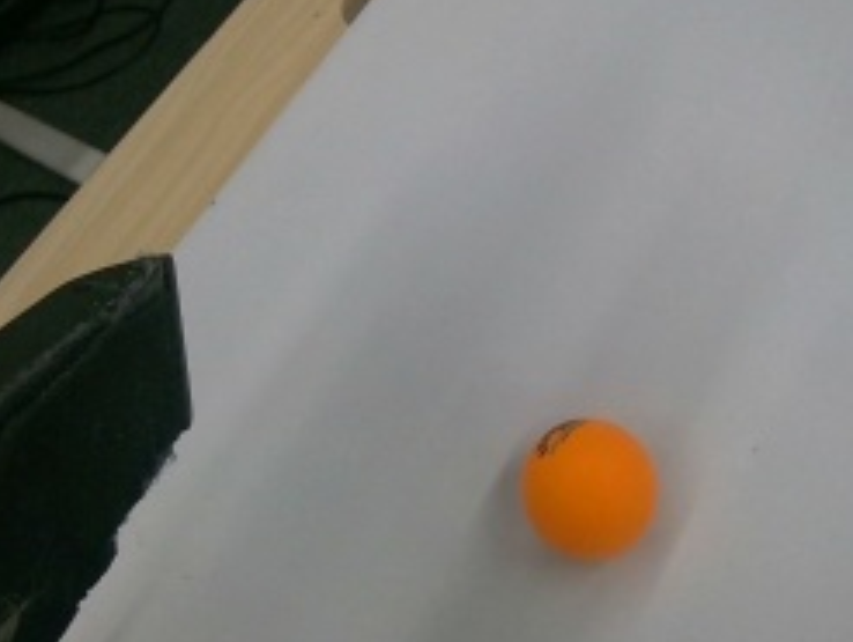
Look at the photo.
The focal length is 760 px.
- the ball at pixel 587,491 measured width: 4 centimeters
